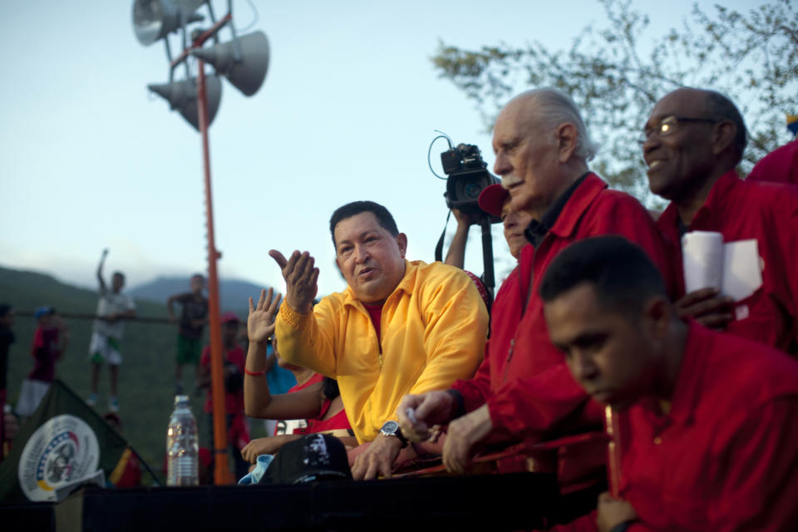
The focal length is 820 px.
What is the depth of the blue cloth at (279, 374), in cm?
641.4
